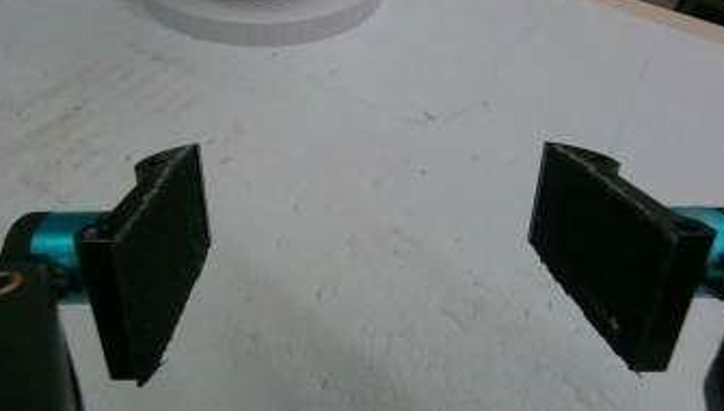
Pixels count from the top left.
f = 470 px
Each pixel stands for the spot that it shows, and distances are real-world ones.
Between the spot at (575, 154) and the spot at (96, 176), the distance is 188 millimetres.
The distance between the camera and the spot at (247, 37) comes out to 268 millimetres.
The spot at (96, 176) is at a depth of 198 millimetres.
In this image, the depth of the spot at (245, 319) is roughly 164 millimetres.
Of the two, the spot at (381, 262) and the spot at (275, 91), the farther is the spot at (275, 91).
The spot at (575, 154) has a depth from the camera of 101 millimetres.
